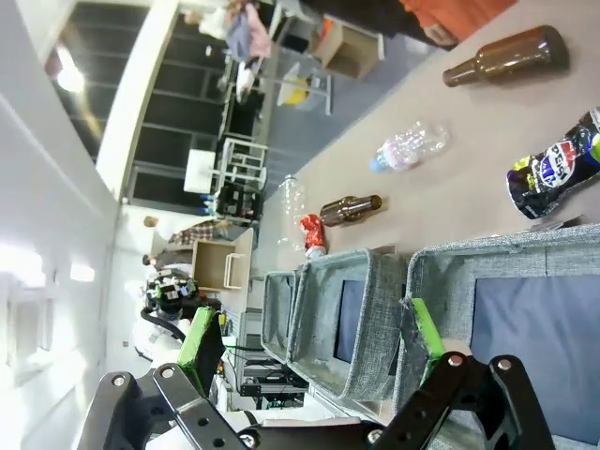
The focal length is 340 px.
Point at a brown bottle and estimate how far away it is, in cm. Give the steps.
Pixel: (349, 208)
Edge pixels: (347, 196), (353, 221)
Span in pixels = √((353 − 347)² + (221 − 196)²) = 26 px
True span ≈ 5.2 cm
Distance from the camera = focal length × true span / span in pixels = 340 × 5.2 / 26 = 68.0 cm
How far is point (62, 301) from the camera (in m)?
3.074
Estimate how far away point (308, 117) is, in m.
3.884
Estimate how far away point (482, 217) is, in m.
0.384
